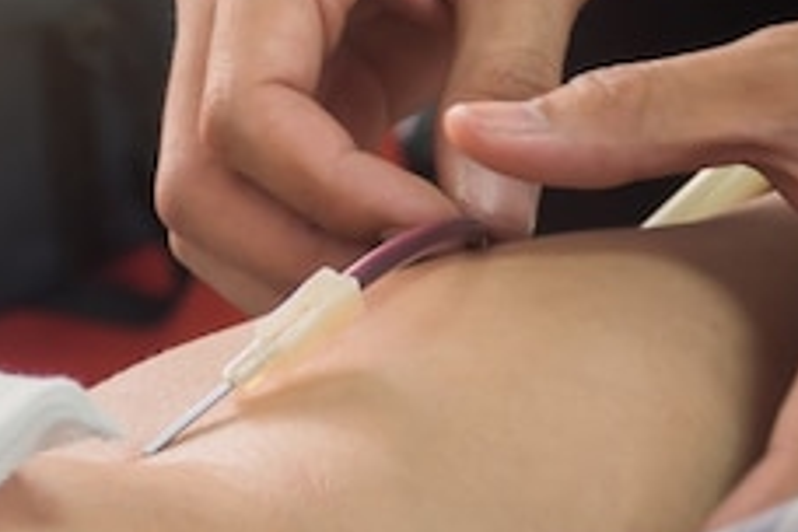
Looking at this photo, what's the depth of the medical instrument seen at (320, 313)? Round it. Tell me briefly.

Close to 0.72 metres.

